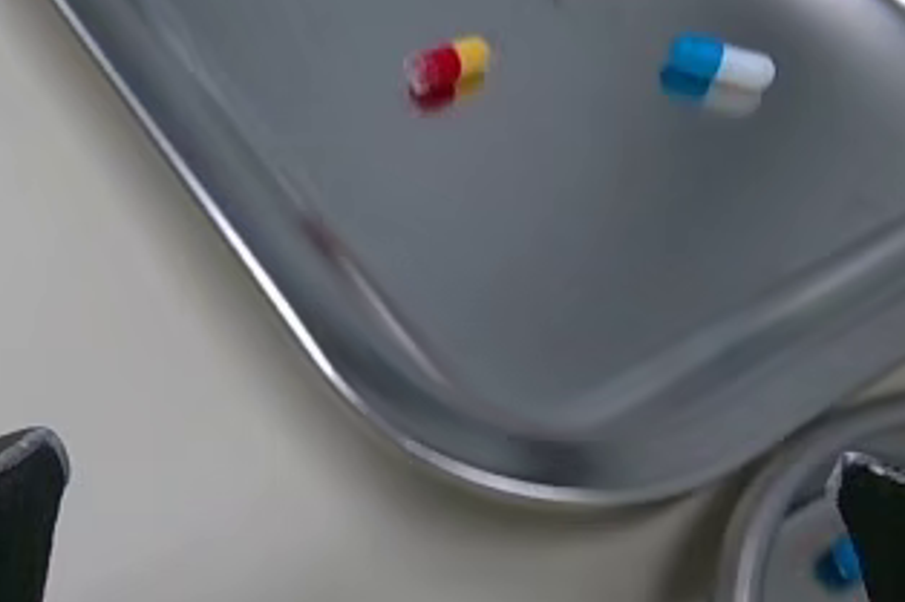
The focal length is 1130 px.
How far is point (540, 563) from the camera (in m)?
0.183
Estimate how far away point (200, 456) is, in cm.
18.7
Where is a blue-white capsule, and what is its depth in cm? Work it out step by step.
Pixel: (698, 61)
Endpoints: (664, 66), (773, 66)
Span in the image = 773 - 664 = 109 px
Physical span ~ 2.4 cm
Depth = focal length * physical span / span in the image = 1130 * 2.4 / 109 = 24.9 cm
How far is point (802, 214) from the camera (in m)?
0.230
